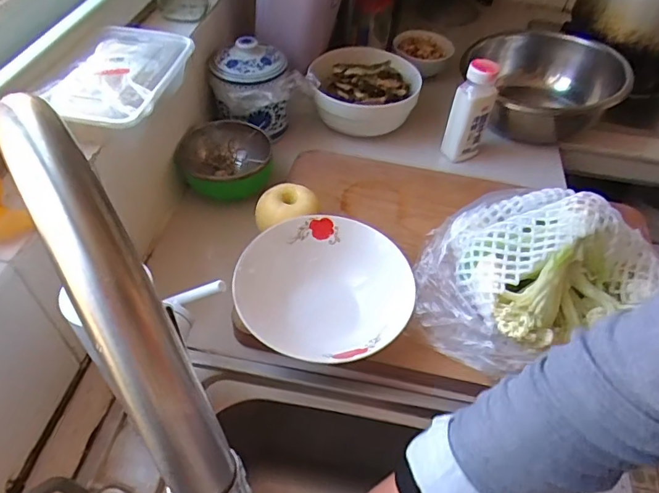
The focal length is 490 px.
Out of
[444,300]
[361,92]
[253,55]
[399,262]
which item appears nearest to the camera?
[444,300]

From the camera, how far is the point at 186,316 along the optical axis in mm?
442

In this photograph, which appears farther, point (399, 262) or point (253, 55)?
point (253, 55)

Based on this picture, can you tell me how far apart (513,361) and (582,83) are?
55.2cm

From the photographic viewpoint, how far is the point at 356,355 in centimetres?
43.7

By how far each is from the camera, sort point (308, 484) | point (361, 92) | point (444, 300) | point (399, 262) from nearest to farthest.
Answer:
point (444, 300)
point (399, 262)
point (308, 484)
point (361, 92)

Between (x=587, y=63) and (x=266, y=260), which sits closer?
(x=266, y=260)

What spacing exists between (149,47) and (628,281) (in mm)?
545

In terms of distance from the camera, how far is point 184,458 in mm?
143

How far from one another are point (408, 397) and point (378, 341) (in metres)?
0.089

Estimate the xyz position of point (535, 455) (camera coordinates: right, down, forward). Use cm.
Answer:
(13.3, 13.5, 31.4)

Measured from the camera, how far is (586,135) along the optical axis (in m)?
0.766

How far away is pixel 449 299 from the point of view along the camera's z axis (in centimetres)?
45.3

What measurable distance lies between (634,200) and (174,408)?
1.005 metres

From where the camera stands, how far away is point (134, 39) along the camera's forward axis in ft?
1.719

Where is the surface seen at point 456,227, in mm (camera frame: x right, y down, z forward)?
(131, -19, 503)

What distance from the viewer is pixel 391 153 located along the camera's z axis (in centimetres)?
73.9

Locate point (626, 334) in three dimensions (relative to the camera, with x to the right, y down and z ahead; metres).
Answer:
(0.170, 0.051, 0.279)

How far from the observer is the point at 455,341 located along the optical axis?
1.561 feet

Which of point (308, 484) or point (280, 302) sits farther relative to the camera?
point (308, 484)

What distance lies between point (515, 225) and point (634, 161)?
1.520ft

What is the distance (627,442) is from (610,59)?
2.186 feet

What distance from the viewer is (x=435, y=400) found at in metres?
0.496
